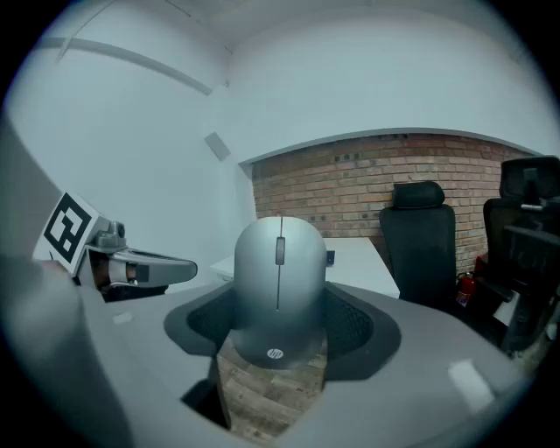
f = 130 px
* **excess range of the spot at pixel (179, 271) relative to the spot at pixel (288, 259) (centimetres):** 5.5
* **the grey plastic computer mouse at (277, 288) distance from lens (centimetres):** 7.3
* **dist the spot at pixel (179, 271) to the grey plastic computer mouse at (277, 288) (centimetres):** 13.6
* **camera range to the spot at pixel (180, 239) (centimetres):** 73.0
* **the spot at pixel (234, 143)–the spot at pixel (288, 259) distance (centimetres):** 115.9
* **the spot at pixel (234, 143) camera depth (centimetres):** 95.9
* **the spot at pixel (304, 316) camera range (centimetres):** 7.4
